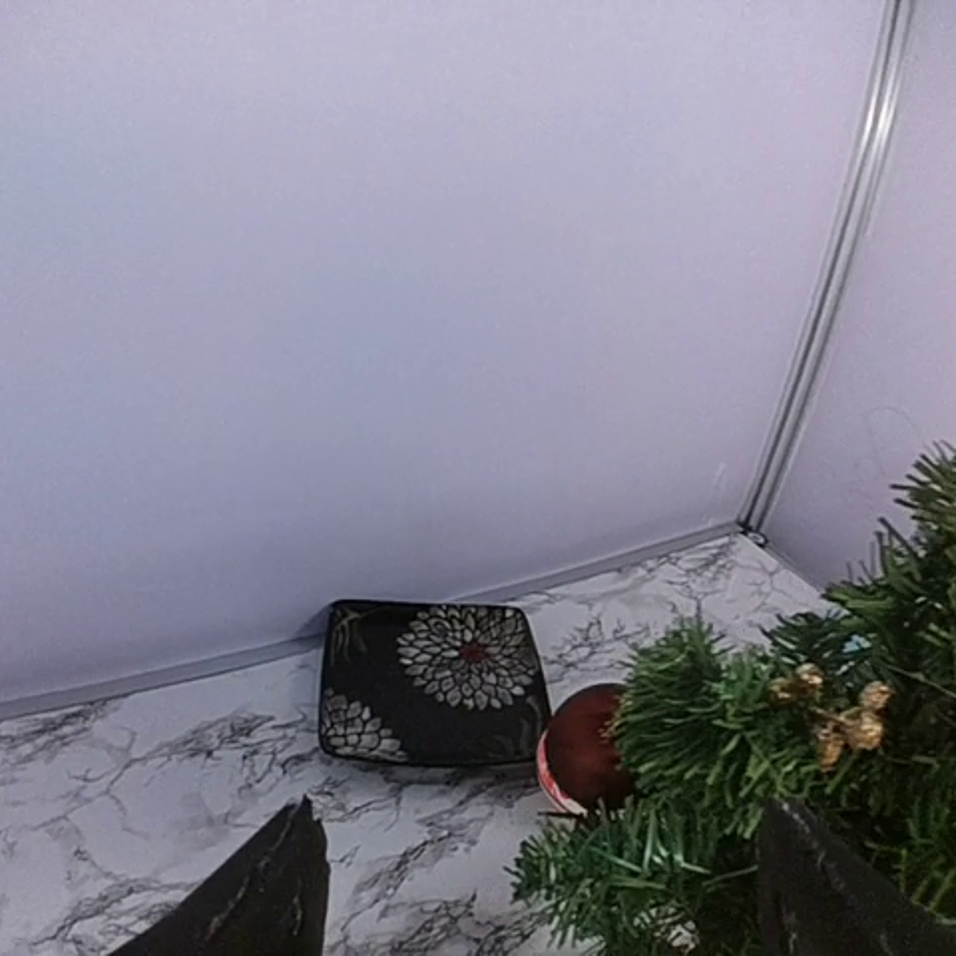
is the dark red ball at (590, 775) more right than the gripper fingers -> yes
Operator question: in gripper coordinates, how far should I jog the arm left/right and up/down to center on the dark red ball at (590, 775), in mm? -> right: 18, down: 93
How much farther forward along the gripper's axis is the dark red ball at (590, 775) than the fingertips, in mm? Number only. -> 95
